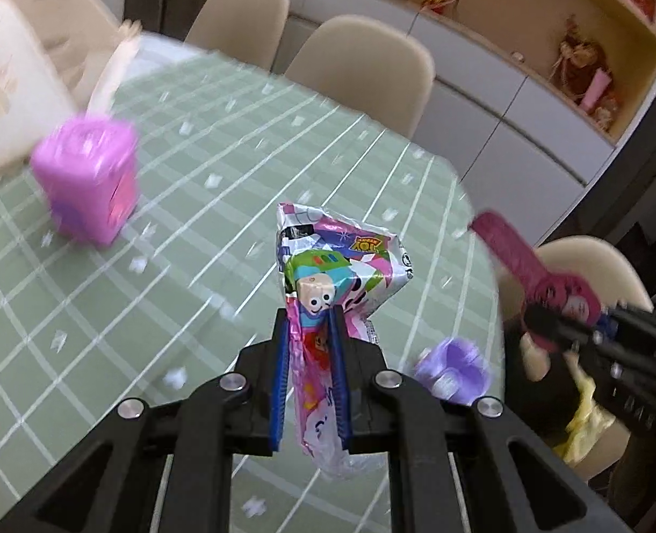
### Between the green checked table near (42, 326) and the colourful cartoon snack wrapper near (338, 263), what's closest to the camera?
the colourful cartoon snack wrapper

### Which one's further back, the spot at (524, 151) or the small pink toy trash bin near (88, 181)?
the spot at (524, 151)

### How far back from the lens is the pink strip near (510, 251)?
0.166 meters

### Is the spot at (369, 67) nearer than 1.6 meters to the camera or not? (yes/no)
yes

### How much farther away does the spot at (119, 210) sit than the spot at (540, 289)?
0.082 meters

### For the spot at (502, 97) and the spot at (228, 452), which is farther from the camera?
the spot at (502, 97)

